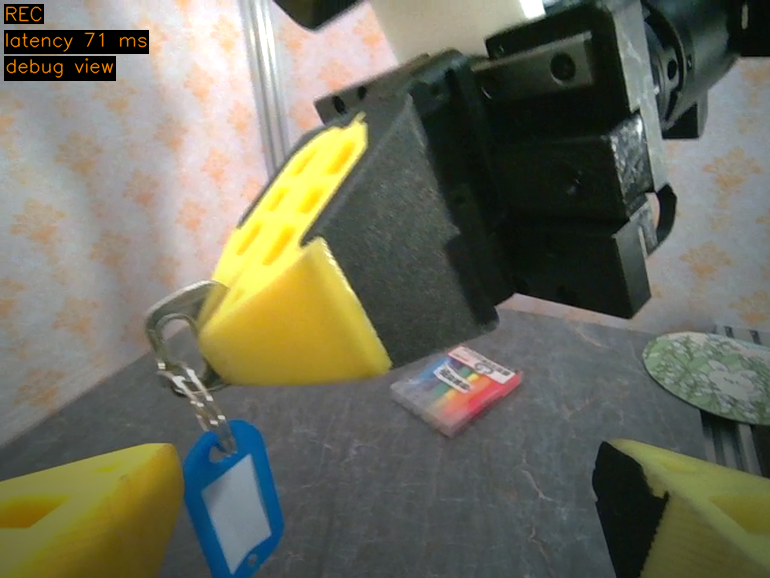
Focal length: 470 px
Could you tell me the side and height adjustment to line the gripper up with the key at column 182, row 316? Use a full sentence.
You point straight at the key at column 182, row 316 after moving 4.5cm to the left and 2.2cm up.
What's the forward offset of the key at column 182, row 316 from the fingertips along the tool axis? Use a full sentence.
Depth-wise, along the approach, the key at column 182, row 316 lies in front of the fingers by 2.1cm.
